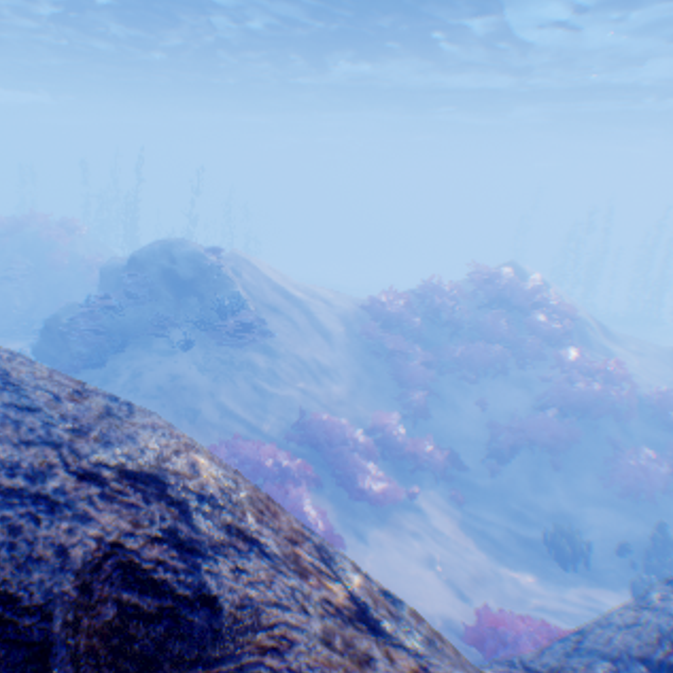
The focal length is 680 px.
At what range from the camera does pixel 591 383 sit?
63.2 ft

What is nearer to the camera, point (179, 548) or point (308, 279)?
point (179, 548)

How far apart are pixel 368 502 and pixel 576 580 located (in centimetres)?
455

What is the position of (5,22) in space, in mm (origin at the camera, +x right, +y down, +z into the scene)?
(-14259, -13564, 26899)

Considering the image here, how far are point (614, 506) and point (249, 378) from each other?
8.79 m

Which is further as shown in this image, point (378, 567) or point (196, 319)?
point (196, 319)

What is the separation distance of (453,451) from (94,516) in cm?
1585

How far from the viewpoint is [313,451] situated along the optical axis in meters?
15.5

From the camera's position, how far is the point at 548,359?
67.4 ft

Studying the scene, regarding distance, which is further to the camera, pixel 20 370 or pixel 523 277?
pixel 523 277

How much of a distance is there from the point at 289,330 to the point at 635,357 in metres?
11.5

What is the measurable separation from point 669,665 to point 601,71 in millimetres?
31885

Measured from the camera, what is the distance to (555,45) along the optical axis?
28.1 meters

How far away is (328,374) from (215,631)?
15.4 metres

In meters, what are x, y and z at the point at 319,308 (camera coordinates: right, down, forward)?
(-0.63, -0.79, 19.76)

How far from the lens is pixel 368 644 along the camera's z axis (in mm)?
2918

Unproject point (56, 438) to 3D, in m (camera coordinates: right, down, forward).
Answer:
(-1.22, 0.45, 2.79)

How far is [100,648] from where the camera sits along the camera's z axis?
7.52ft

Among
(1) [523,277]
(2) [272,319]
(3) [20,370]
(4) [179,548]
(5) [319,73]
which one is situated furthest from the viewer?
(5) [319,73]

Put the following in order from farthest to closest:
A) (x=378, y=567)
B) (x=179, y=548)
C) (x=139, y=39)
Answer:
(x=139, y=39) → (x=378, y=567) → (x=179, y=548)

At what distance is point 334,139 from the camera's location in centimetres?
7301

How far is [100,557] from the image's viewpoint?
7.96ft

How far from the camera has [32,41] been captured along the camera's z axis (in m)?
30.5
